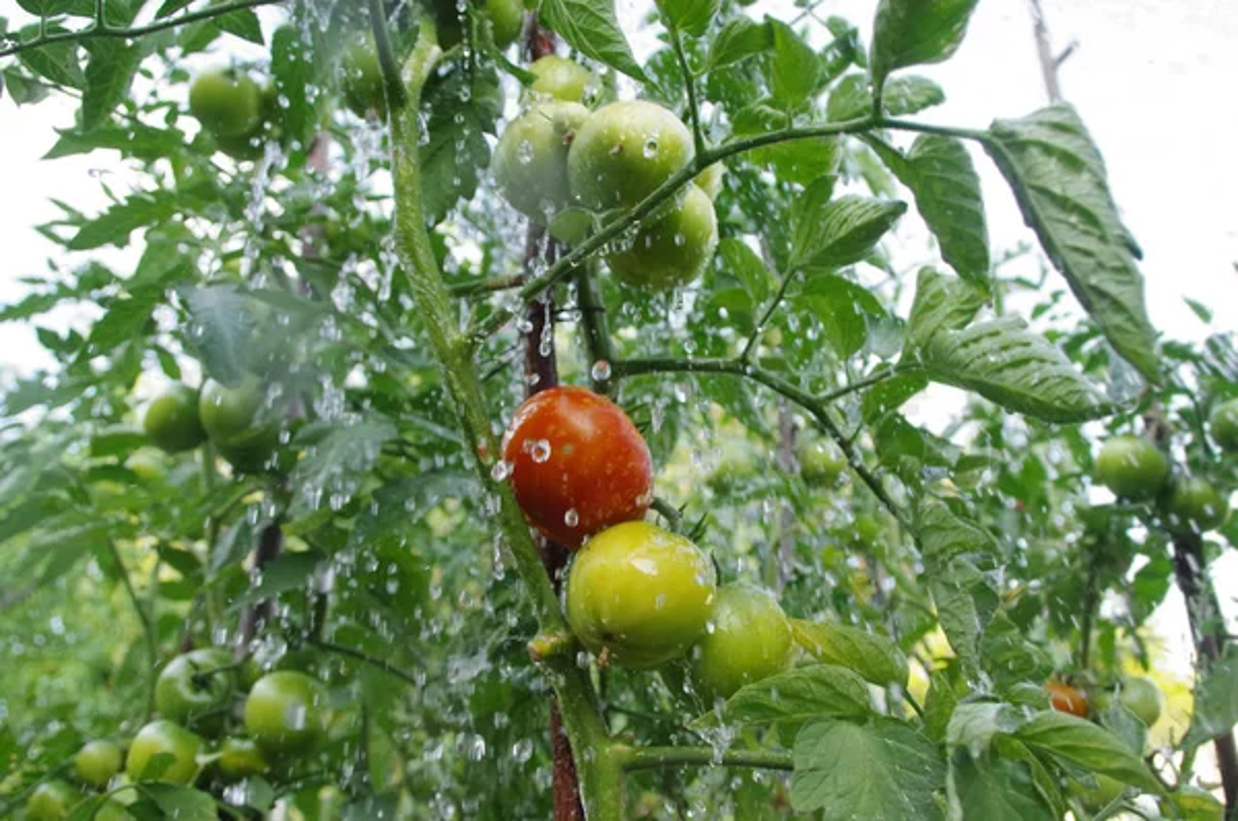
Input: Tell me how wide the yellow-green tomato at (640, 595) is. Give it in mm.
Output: 60 mm.
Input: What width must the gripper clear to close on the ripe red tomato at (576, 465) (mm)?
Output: 58 mm.
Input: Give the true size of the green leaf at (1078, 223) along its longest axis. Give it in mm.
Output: 94 mm.
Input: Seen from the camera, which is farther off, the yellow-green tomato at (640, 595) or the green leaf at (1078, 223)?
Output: The yellow-green tomato.
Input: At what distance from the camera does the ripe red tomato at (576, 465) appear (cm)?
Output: 60.8 cm.
